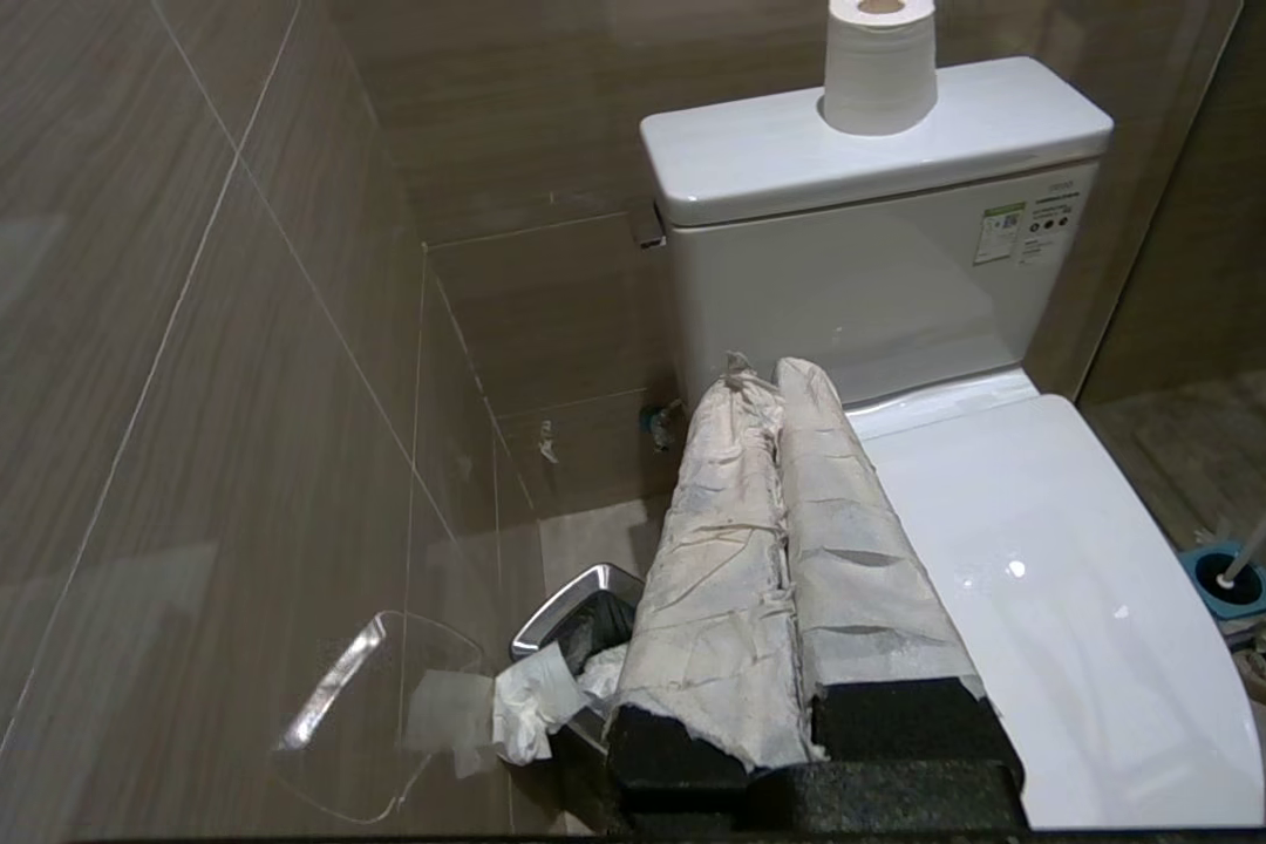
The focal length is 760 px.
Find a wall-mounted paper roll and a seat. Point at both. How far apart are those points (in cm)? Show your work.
Wall-mounted paper roll: pixel (903, 74), depth ~ 67.2 cm
Seat: pixel (1084, 623), depth ~ 67.8 cm
Offset across the image ~ 51.7 cm
Depth offset = 67.8 - 67.2 = 0.6 cm
Straight-line distance = sqrt(offset across the image**2 + depth offset**2) = sqrt(51.7**2 + 0.6**2) = 51.7 cm
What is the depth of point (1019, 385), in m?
0.912
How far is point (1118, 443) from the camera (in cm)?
132.1
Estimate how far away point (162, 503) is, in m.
0.311
